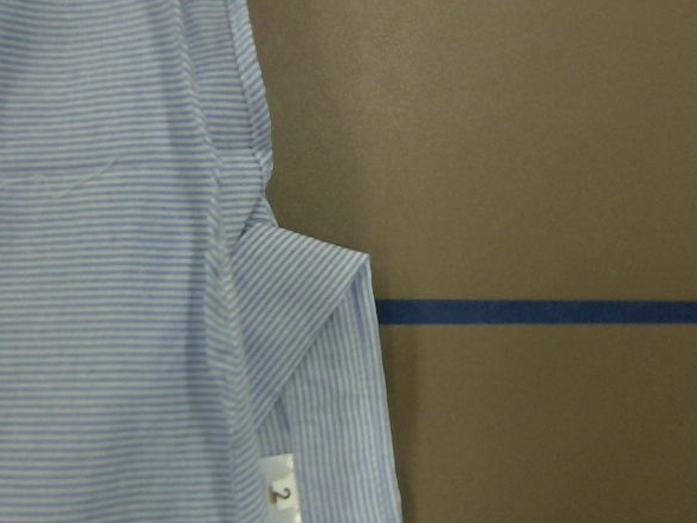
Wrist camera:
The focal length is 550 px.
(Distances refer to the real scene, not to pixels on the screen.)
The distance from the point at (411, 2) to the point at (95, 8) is 4.8 inches.
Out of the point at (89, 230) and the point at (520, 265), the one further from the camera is the point at (520, 265).
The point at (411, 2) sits 8.8 inches from the camera.
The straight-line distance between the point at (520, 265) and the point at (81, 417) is 6.6 inches.
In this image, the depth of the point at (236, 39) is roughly 8.0 inches.
